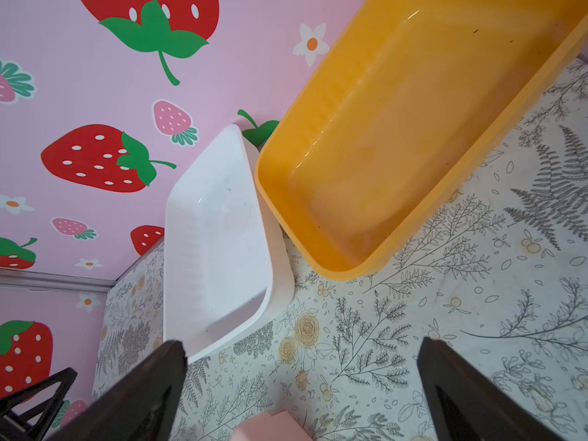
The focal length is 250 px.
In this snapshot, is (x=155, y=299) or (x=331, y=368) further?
(x=155, y=299)

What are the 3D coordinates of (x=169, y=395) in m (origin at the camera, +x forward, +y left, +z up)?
(0.086, 0.042, -0.055)

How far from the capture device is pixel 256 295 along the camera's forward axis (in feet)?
1.330

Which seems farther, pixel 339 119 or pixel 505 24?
pixel 339 119

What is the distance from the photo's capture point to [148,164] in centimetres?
53.5

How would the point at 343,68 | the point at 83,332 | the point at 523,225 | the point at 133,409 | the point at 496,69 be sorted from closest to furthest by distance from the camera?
the point at 133,409 → the point at 523,225 → the point at 496,69 → the point at 343,68 → the point at 83,332

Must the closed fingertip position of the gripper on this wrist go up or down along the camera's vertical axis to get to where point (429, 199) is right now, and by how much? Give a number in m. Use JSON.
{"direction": "up", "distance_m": 0.066}

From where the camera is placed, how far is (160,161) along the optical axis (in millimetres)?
534

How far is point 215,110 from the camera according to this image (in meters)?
0.470

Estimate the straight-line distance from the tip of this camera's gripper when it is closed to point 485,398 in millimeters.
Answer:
57

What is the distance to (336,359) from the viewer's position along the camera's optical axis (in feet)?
0.968

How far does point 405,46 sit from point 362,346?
0.384 meters

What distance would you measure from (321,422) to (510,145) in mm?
346

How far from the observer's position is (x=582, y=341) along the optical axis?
0.182 metres

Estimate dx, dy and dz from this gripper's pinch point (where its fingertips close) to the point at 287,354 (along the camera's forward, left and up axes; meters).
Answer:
(0.242, 0.011, -0.120)

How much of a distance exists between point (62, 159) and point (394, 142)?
59.8 centimetres

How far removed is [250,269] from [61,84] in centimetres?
39.6

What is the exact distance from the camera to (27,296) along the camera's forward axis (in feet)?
2.328

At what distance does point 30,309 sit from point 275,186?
812mm

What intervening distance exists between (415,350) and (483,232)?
0.422 ft

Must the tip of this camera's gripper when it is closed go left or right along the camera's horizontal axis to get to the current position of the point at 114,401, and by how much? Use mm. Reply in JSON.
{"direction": "left", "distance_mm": 50}

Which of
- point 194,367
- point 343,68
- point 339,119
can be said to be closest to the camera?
point 343,68

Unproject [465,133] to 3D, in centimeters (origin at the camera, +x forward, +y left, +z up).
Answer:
(27.3, -19.5, 9.2)

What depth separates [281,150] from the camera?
0.392 m

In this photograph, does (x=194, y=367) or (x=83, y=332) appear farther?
(x=83, y=332)

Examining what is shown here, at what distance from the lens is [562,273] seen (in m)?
0.198

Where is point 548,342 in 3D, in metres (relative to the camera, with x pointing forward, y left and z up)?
(0.193, -0.202, -0.090)
